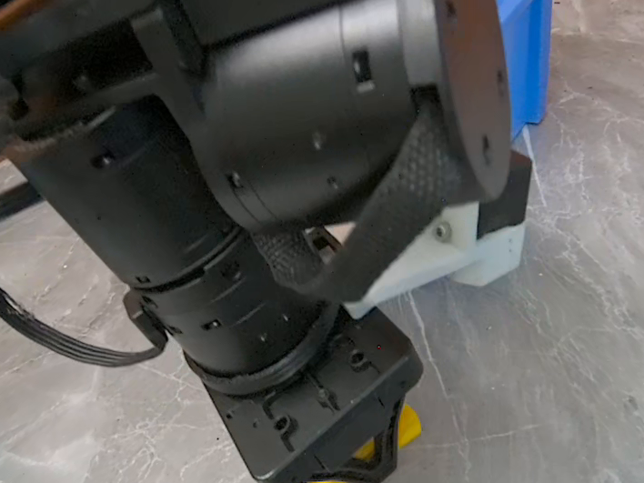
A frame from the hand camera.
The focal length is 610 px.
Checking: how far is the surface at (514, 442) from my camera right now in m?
0.304
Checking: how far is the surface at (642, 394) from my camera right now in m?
0.310
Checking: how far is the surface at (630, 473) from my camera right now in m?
0.281
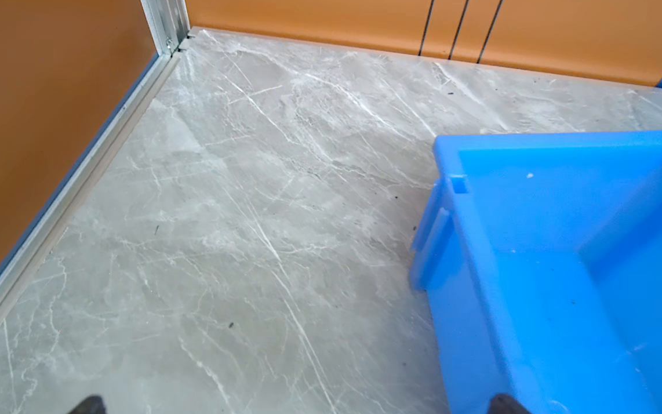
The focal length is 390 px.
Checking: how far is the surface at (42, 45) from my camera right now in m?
0.337
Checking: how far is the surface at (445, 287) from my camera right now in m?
0.256
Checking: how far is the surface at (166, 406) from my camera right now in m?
0.249
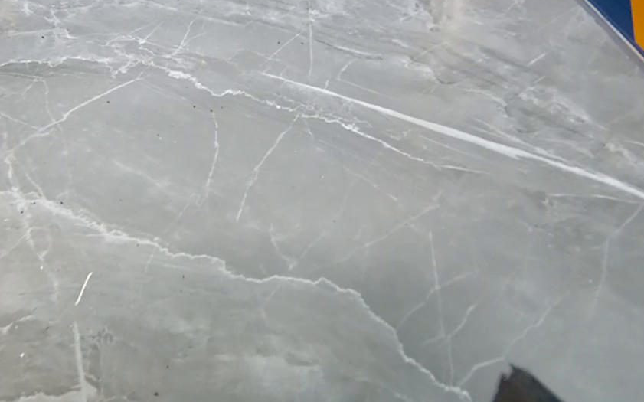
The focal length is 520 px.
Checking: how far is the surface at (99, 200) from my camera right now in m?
0.208
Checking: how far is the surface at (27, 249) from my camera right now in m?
0.193
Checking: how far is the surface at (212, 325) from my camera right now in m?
0.189
